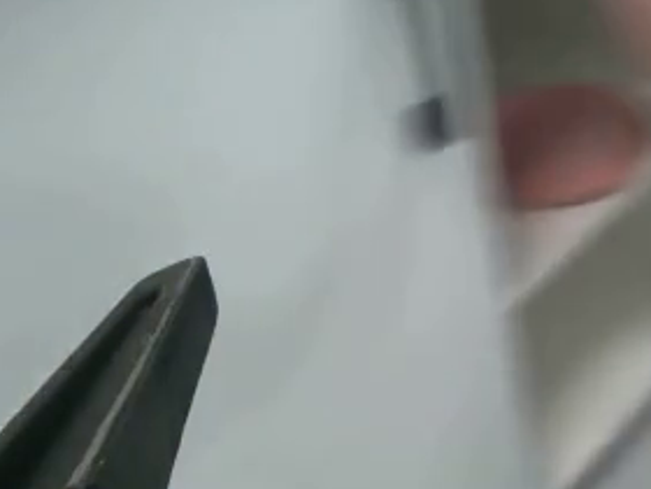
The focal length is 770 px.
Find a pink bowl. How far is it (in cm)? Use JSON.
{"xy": [575, 138], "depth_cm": 59.8}
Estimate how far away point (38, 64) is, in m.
0.228
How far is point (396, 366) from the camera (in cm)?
44.3
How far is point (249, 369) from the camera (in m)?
0.351
